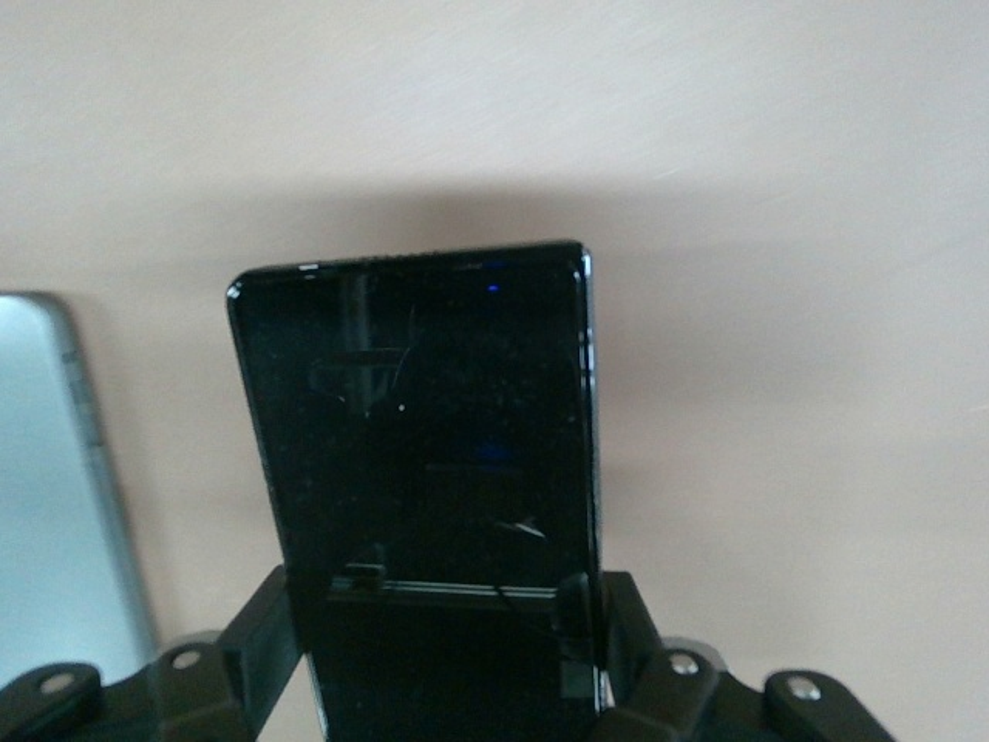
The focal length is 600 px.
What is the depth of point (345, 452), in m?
0.124
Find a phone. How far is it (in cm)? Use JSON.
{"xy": [421, 385], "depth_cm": 11.8}
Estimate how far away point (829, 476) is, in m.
0.210
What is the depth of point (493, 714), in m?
0.139
